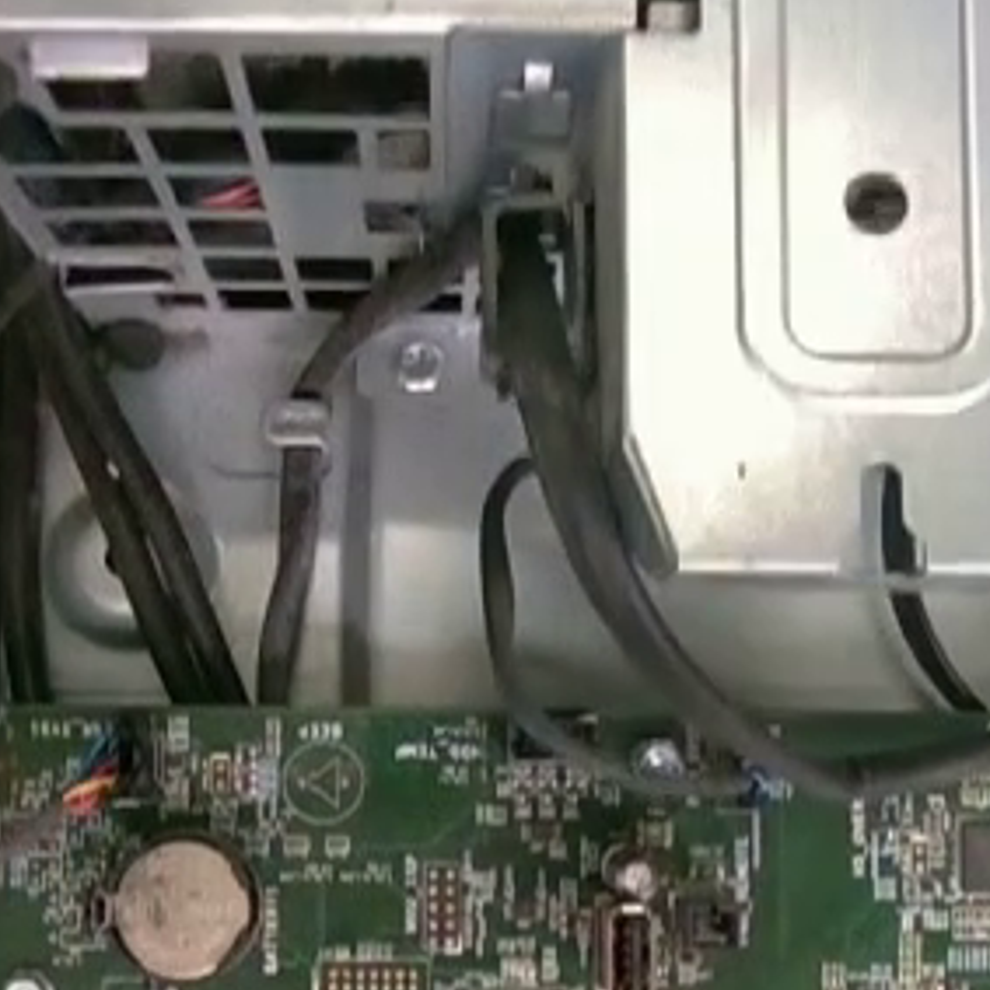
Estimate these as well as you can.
**Question:** From the camera's view, a person staring at the coin battery seen at (x=180, y=904) hears 'look at the silver drive cage'. Which way do they turn, left or right?
**Answer:** right

**Question:** Counting the silver drive cage and the coin battery seen at (x=180, y=904), how many lie further left in the image than the coin battery seen at (x=180, y=904): none or one?
**Answer:** none

**Question:** Under the rule 'ignore the silver drive cage unless it is the nearer of it and the coin battery seen at (x=180, y=904) to the lens', is the silver drive cage ignored?
**Answer:** no

